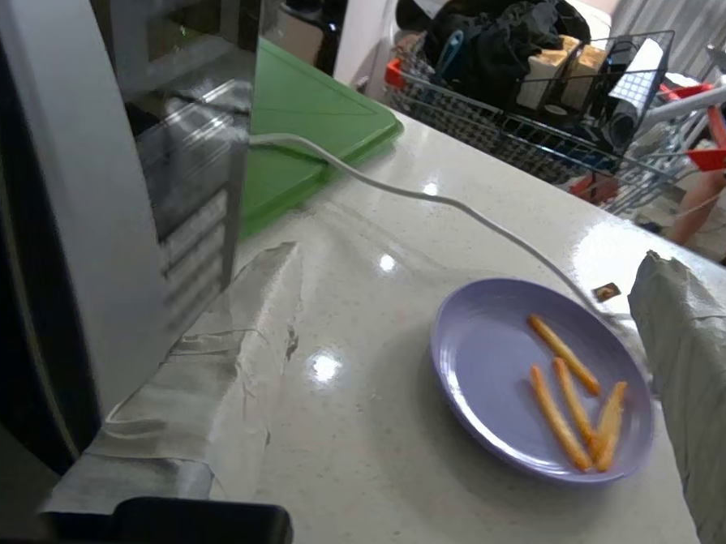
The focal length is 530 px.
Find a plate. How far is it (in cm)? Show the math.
Location: (486, 346)
Opposite edges: (438, 314), (647, 453)
Apparent size = sqrt((647 - 438)**2 + (453 - 314)**2) = 251 px
True size ~ 19.9 cm
Distance from the camera = focal length * true size / apparent size = 530 * 19.9 / 251 = 42.0 cm
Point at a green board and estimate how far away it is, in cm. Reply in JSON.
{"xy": [309, 107], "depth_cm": 58.5}
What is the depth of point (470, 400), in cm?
41.1
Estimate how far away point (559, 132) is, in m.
1.019
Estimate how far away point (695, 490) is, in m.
0.095
